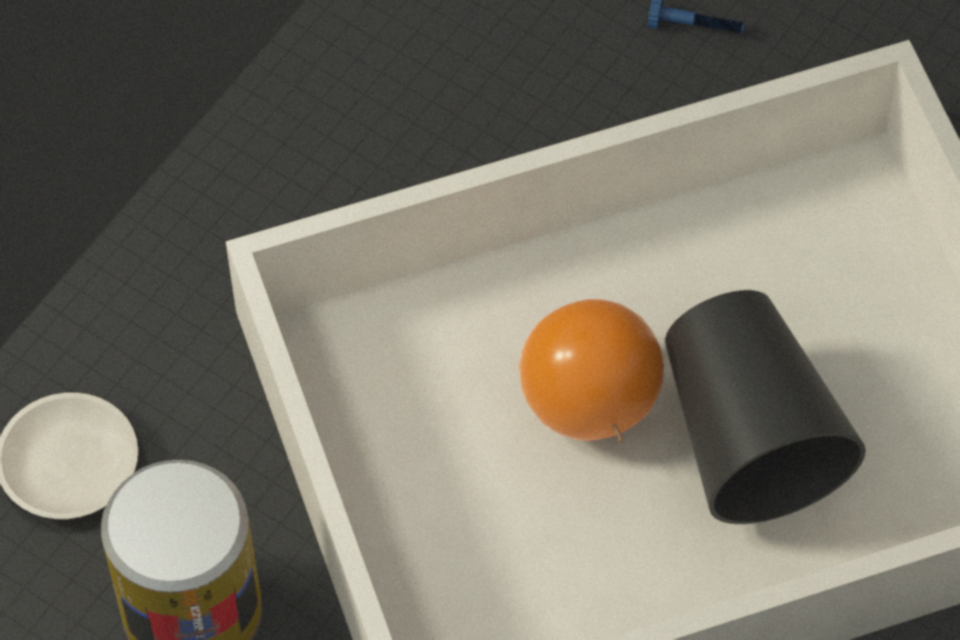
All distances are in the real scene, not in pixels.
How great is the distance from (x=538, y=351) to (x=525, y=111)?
0.21 m

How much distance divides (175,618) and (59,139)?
79.2cm

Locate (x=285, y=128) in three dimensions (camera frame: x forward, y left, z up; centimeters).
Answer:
(186.6, 11.3, 11.1)

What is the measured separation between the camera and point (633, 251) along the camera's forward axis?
5.966 ft

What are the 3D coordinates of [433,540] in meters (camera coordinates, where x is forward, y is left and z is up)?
(1.728, 0.025, -0.119)

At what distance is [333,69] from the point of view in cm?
188.7

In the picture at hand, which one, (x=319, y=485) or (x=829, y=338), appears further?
(x=829, y=338)

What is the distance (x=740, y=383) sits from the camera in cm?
168.2

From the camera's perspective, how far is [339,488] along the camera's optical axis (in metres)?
1.75

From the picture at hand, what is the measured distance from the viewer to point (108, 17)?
91.33 inches

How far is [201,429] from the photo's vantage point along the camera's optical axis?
5.798ft

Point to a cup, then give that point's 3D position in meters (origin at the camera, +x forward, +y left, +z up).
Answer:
(757, 411), at (1.670, -0.144, -0.048)

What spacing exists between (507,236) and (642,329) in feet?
0.43

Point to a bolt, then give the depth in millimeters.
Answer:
[690, 18], 1887 millimeters

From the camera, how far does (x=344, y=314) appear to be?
180.0 cm

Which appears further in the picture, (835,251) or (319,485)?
(835,251)

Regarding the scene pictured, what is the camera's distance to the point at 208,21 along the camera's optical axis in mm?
2469

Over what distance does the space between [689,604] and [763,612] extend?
85mm
